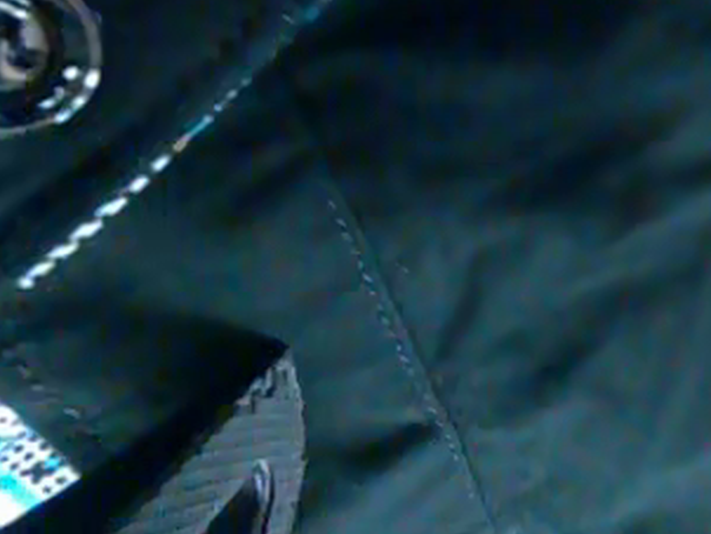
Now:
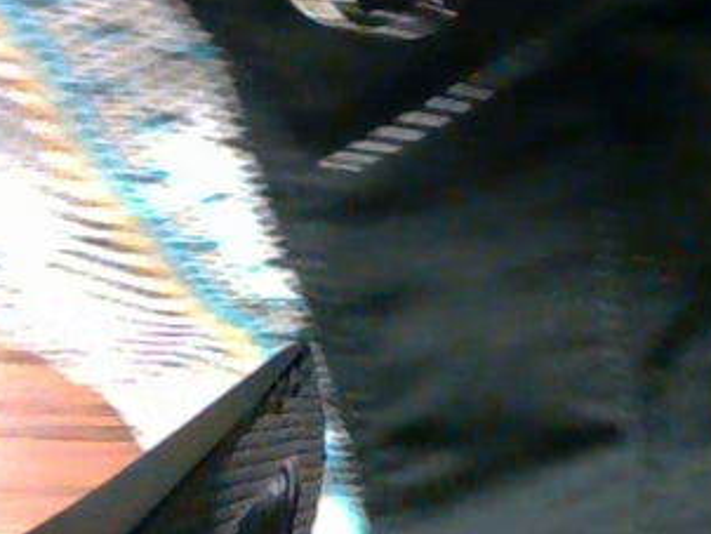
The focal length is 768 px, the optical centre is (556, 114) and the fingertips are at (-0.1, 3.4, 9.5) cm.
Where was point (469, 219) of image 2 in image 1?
[206, 282]
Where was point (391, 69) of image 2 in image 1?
[66, 160]
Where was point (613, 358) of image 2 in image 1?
[406, 364]
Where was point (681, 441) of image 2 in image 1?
[495, 419]
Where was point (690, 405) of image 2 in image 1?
[492, 385]
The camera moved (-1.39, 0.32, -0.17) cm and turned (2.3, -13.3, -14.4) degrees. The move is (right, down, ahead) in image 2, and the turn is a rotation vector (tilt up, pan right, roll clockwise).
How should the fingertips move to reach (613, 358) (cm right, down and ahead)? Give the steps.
In image 1: (406, 364)
Lens distortion: small
With the camera's turn undone = (406, 364) rotated by (-2.3, 13.3, 14.4) degrees = (523, 368)
Parallax in x = 523 - 613 = -90 px
Pixels from centre = 523 - 556 = -33 px
Depth = (focal length * move right - pixels from centre * move ahead) / parallax = (768 * (-1.39) - (-33) * (-0.17)) / (-90) = (-1067.52 - 5.61) / (-90) = -1073.13 / (-90) = 11.9 cm
Right of the camera = (x - centre x) * depth / focal length = (613 - 556) * 11.9 / 768 = 0.9 cm
Down from the camera = (y - centre y) * depth / focal length = (358 - 114) * 11.9 / 768 = 3.8 cm
Offset = (right, down, depth) - fingertips = (0.9, 3.8, 11.9) - (-0.1, 3.4, 9.5) = (1.0, 0.4, 2.4) cm
Is that point where the fingertips would close? no
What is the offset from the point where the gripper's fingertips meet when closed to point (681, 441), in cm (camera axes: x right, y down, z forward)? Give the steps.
In image 1: (495, 419)
Lens distortion: small
With the camera's turn undone = (495, 419) rotated by (-2.3, 13.3, 14.4) degrees = (593, 451)
Parallax in x = 593 - 681 = -88 px
Pixels from centre = 593 - 556 = 37 px
Depth = (focal length * move right - pixels from centre * move ahead) / parallax = (768 * (-1.39) - 37 * (-0.17)) / (-88) = (-1067.52 - (-6.29)) / (-88) = -1061.23 / (-88) = 12.1 cm
Right of the camera = (x - centre x) * depth / focal length = (681 - 556) * 12.1 / 768 = 2.0 cm
Down from the camera = (y - centre y) * depth / focal length = (441 - 114) * 12.1 / 768 = 5.2 cm
Offset = (right, down, depth) - fingertips = (2.0, 5.2, 12.1) - (-0.1, 3.4, 9.5) = (2.1, 1.8, 2.6) cm
Is that point where the fingertips would close? no
